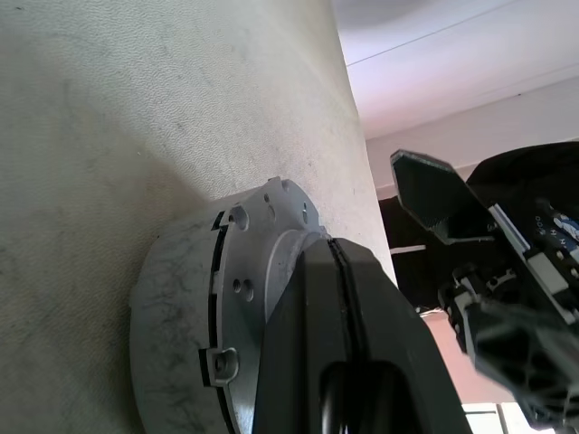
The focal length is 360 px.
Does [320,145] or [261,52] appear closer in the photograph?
[261,52]

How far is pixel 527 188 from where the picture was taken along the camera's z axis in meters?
0.78

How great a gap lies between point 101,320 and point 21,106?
51mm

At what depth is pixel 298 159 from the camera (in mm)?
245

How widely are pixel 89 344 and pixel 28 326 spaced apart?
0.046ft

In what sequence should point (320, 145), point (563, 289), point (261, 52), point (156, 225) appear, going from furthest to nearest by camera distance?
point (320, 145) → point (261, 52) → point (563, 289) → point (156, 225)

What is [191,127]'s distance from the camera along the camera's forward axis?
13.5cm

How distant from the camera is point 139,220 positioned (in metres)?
0.10

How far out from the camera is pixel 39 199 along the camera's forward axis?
7.6cm

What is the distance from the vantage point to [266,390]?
0.06 m

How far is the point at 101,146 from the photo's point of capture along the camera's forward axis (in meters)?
0.10

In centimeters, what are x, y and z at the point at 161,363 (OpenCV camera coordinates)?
(-2.8, 3.1, 7.6)

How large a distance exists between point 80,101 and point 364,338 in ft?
0.29

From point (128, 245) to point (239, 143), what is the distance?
88 millimetres

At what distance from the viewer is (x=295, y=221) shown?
116 millimetres

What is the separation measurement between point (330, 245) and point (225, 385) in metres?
0.05

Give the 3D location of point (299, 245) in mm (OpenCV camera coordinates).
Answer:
(2, 9, 113)

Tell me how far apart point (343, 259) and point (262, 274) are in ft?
0.07

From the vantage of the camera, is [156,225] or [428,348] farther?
[156,225]

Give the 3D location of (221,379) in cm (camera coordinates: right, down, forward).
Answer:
(-1.4, 3.2, 7.1)

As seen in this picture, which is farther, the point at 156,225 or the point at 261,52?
the point at 261,52

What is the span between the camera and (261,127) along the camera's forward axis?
0.20 m

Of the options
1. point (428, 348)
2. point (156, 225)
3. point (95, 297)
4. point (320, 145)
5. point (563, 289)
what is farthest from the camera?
point (320, 145)
